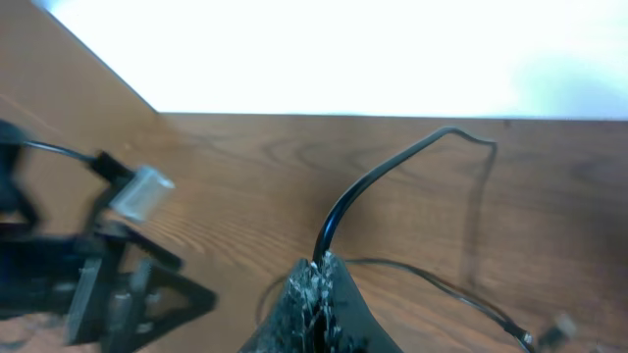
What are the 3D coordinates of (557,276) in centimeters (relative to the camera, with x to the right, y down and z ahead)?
(28.9, 11.8, 36.8)

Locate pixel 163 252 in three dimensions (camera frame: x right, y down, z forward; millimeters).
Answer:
(-155, 82, 334)

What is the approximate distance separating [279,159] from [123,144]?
1.850 ft

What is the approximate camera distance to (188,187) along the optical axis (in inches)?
28.68

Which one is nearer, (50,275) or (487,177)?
(50,275)

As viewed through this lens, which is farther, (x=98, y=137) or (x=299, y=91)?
(x=98, y=137)

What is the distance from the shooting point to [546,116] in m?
0.474

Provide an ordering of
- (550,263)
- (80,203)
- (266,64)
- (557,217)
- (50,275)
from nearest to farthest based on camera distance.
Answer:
(50,275)
(550,263)
(557,217)
(266,64)
(80,203)

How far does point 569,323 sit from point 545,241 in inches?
3.67

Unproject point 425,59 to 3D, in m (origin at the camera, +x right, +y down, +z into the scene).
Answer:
(0.171, -0.173, 0.473)

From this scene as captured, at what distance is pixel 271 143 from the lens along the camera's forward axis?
69.9 centimetres

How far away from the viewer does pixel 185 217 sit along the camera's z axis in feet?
2.218

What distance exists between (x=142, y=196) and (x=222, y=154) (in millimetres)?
501

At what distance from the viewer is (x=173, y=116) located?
3.106ft

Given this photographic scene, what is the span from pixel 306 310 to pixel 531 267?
1.394 feet

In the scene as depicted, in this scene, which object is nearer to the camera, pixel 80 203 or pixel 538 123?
pixel 538 123

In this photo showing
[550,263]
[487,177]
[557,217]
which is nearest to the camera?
[550,263]

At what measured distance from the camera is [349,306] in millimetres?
66

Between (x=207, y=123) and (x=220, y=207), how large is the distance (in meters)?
0.298

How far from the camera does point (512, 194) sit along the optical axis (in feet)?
1.440

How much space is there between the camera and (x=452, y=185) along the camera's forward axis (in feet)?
1.579

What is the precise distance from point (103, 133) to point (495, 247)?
97.1cm

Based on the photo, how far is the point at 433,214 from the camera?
1.537 ft
